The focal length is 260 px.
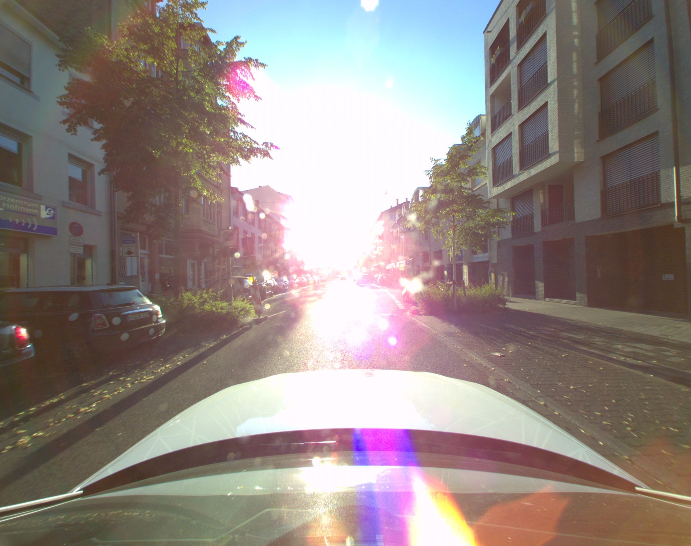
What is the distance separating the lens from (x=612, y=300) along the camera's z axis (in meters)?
10.2

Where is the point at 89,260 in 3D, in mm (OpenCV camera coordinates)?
(-11021, -447, 10932)

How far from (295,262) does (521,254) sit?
44837 millimetres

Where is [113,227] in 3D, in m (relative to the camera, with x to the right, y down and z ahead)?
(-10.70, -1.95, 11.68)

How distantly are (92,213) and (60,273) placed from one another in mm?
2749

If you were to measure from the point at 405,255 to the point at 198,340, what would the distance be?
3276cm

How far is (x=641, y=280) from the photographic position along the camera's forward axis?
944 cm

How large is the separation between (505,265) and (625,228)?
264 inches

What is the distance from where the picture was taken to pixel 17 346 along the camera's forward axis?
125 inches

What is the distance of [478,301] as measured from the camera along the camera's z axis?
9812 millimetres

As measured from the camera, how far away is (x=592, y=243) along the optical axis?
33.7 feet

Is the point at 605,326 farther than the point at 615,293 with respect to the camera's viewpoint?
No

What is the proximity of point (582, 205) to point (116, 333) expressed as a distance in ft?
49.6

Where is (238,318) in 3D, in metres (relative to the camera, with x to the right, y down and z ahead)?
(-3.54, 1.47, 8.16)

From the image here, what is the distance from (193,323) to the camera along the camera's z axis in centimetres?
731

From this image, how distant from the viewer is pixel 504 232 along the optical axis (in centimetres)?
1548

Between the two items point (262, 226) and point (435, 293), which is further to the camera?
point (262, 226)

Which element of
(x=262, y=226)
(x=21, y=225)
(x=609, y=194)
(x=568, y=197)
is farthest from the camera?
(x=262, y=226)

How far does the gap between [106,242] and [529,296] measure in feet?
66.8

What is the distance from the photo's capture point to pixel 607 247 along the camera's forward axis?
33.7ft

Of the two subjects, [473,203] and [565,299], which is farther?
[565,299]

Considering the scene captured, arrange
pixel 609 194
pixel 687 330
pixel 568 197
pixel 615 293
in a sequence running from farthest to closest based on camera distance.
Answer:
pixel 568 197
pixel 615 293
pixel 609 194
pixel 687 330

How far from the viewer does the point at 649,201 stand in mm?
8153
